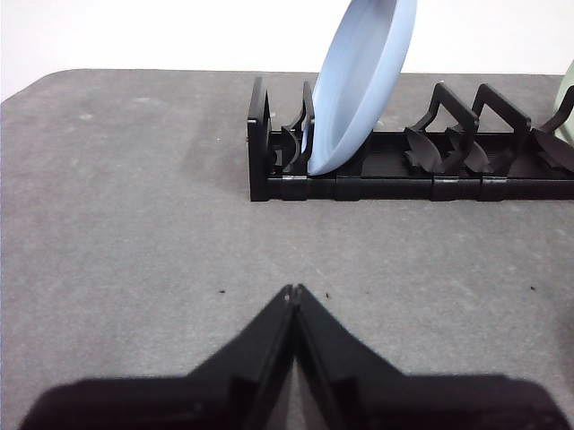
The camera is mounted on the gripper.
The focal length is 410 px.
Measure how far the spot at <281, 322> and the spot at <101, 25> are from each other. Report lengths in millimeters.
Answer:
approx. 734 mm
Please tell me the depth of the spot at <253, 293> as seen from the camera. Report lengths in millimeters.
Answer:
approx. 285 mm
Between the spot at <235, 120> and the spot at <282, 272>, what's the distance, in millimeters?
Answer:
approx. 293 mm
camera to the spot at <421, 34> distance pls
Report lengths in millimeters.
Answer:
approx. 696 mm
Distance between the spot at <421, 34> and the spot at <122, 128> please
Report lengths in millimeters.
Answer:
approx. 510 mm
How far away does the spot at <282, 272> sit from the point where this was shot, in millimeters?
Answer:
approx. 303 mm
